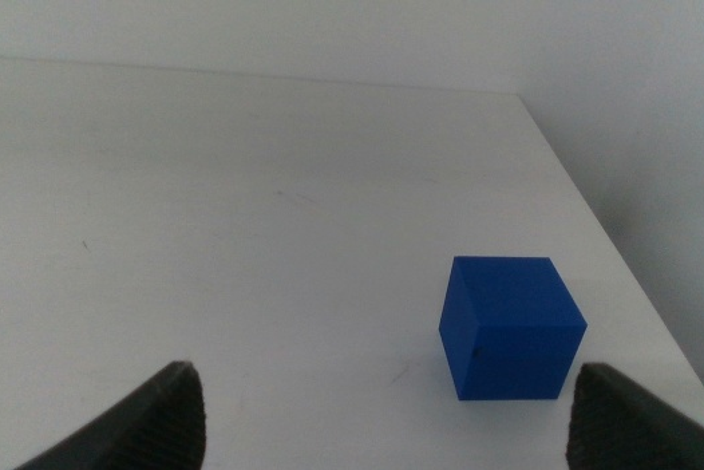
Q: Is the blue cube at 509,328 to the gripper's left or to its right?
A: Right.
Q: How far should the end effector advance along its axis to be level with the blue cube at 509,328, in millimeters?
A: Roughly 140 mm.
